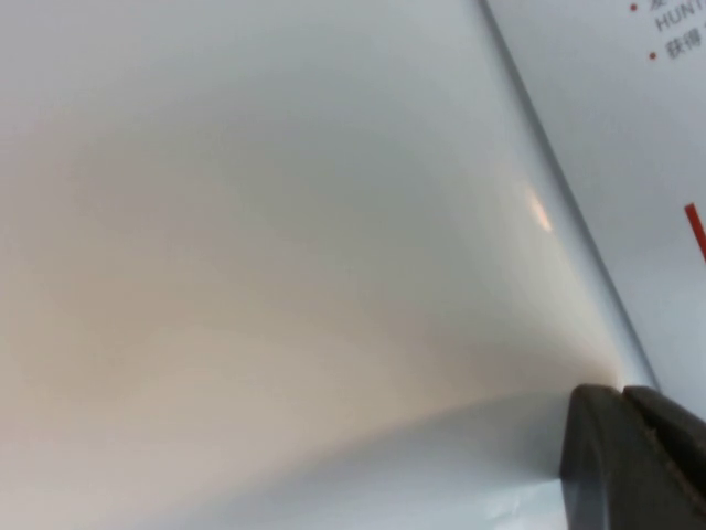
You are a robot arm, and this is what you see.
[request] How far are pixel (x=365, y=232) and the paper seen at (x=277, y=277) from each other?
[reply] 1.8 centimeters
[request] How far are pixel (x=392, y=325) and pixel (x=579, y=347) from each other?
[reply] 4.0 centimeters
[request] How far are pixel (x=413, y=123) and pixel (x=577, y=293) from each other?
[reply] 4.8 centimeters
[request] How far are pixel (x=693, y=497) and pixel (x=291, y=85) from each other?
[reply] 8.4 centimeters
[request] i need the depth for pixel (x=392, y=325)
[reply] 12.2 centimeters
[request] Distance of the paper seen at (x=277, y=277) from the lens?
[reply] 11.4 centimeters
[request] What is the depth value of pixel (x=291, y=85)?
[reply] 11.3 centimeters
